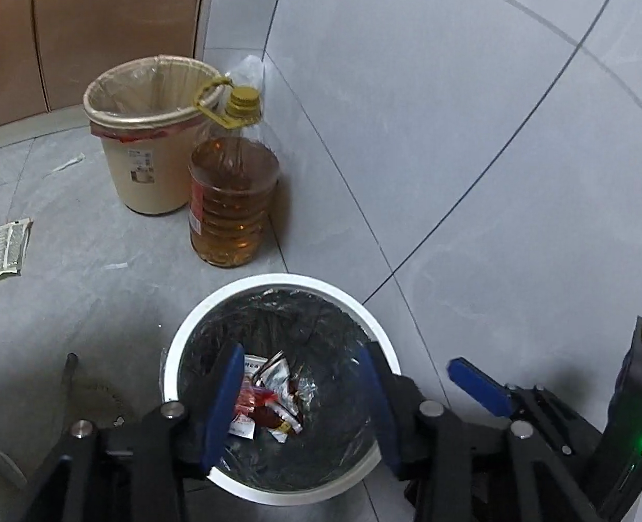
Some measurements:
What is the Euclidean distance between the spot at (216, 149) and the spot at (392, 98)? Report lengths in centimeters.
Roughly 31.0 cm.
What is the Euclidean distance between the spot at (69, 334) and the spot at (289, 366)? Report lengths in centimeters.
Roughly 42.1 cm.
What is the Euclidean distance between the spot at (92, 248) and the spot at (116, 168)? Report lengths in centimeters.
Roughly 18.4 cm.
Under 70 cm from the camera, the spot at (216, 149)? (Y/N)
Y.
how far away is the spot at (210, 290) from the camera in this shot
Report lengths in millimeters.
Roughly 593 mm.
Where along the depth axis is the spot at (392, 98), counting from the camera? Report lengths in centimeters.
Roughly 30.3 cm.
